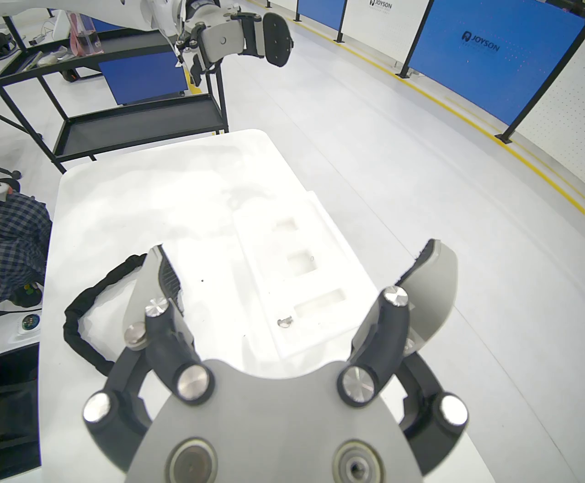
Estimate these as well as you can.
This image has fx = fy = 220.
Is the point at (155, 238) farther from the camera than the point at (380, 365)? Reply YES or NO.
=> YES.
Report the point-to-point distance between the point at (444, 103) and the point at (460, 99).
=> 13.3 in.
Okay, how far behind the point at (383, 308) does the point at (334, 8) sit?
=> 114.5 in.
